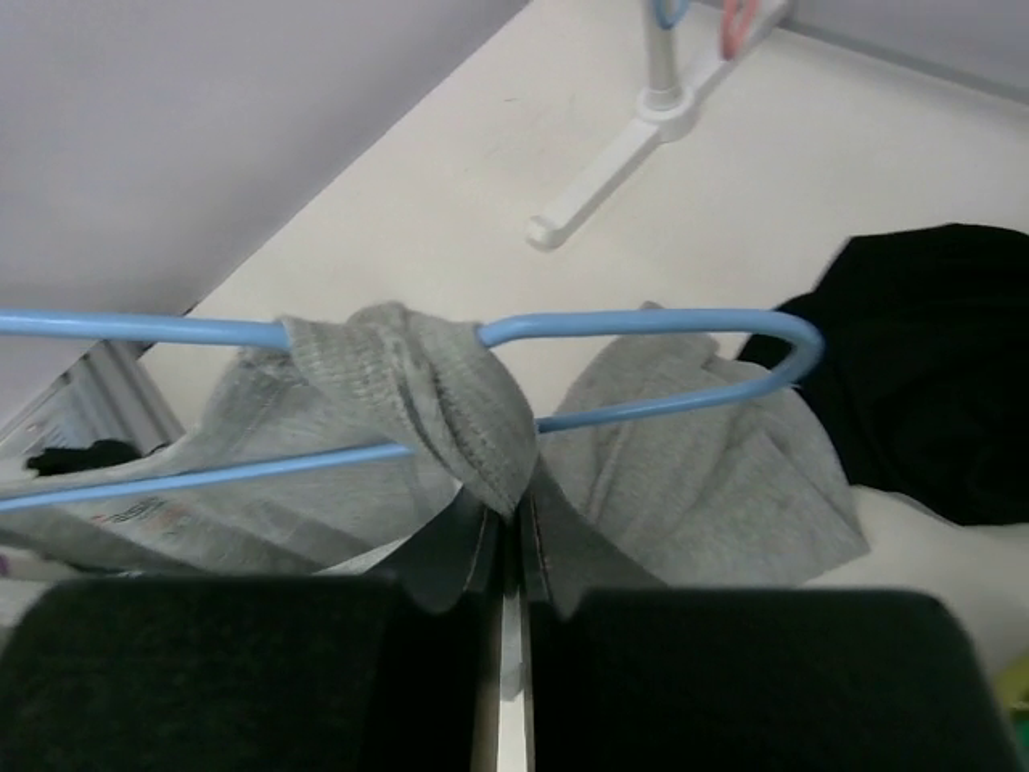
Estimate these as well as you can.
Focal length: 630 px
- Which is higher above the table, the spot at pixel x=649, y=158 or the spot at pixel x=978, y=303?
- the spot at pixel x=978, y=303
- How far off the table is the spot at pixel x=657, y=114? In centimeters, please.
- 2.9 centimeters
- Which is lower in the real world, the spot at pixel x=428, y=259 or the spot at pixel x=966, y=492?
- the spot at pixel x=428, y=259
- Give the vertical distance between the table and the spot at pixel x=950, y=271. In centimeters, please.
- 2.0 centimeters
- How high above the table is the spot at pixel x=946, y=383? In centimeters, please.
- 2.8 centimeters
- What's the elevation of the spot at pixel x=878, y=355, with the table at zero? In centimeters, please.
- 3.2 centimeters
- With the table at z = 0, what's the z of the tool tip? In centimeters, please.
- 32.0 centimeters
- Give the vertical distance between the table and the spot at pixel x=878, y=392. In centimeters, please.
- 3.3 centimeters
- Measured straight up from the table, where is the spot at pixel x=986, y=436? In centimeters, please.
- 3.7 centimeters
